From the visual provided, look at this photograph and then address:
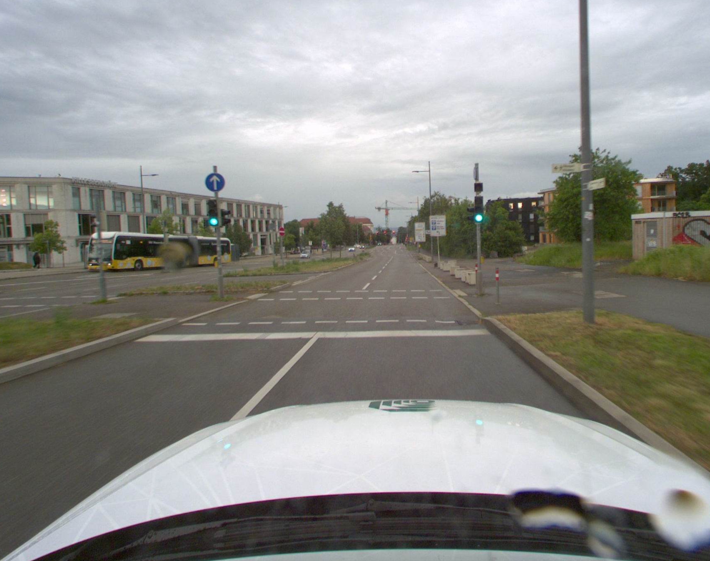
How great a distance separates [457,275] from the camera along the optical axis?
20.1 m

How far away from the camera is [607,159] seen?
78.0 feet

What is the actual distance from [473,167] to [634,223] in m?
14.5

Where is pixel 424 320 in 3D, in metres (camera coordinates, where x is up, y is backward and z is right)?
(-0.84, -8.81, 1.57)

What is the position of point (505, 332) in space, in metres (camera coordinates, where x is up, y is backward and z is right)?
(-0.85, -6.62, 2.55)

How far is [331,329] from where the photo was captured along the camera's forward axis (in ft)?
26.5

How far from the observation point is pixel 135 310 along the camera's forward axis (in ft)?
37.2

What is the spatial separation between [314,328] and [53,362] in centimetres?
391

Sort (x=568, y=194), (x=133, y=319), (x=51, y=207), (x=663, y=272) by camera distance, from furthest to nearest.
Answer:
(x=51, y=207), (x=568, y=194), (x=663, y=272), (x=133, y=319)

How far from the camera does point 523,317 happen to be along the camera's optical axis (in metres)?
7.93

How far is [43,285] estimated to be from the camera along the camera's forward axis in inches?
905

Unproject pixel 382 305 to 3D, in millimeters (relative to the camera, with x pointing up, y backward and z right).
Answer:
(-645, -11064, 824)

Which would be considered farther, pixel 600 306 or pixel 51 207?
pixel 51 207

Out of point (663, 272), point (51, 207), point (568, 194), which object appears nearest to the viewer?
point (663, 272)

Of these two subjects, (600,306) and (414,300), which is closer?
(600,306)

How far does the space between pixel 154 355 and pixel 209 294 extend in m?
9.05

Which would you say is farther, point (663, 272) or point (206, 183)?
point (663, 272)

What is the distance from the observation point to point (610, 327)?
21.0ft

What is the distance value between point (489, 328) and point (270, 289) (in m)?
9.77

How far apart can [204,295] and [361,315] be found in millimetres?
7319

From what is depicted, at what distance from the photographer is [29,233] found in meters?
62.8

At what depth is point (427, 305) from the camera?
11.0 meters

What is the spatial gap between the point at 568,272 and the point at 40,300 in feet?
71.0
